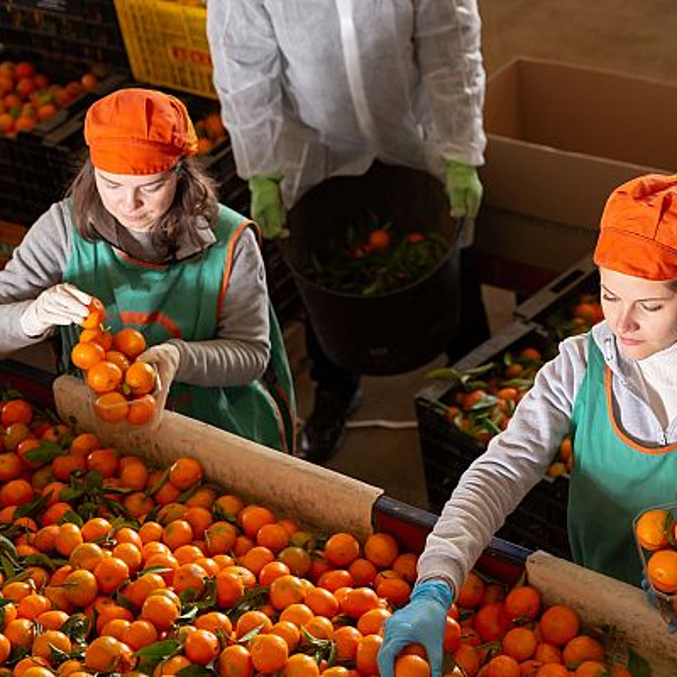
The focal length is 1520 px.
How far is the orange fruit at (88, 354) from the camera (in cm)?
311.9
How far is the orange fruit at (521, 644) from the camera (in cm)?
273.2
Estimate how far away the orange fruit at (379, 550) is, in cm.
295.5
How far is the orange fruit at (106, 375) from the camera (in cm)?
311.3
